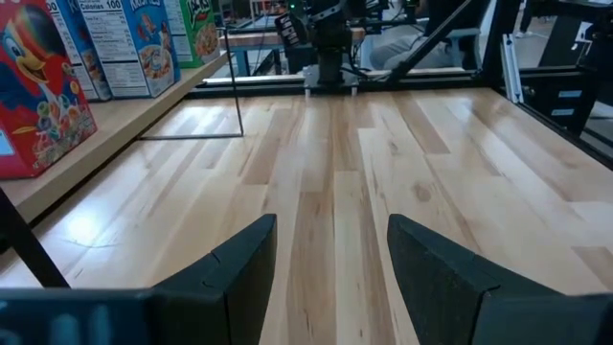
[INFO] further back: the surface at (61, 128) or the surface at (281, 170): The surface at (281, 170).
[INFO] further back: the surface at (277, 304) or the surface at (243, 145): The surface at (243, 145).
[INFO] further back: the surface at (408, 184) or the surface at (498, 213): The surface at (408, 184).
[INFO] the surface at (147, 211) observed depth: 15.3 in.
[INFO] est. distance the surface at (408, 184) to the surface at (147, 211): 13.1 in.
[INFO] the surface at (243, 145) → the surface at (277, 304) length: 12.6 in.
